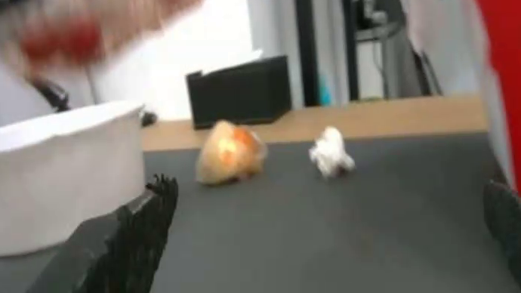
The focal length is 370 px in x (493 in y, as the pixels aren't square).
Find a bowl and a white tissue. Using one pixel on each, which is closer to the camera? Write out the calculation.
Bowl: at (22, 182), depth: about 37.7 cm
White tissue: at (329, 155), depth: about 45.2 cm
Comparison: 37.7 < 45.2
Closer: bowl
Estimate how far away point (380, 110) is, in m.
0.699
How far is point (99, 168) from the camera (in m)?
0.421
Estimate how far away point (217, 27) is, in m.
0.894
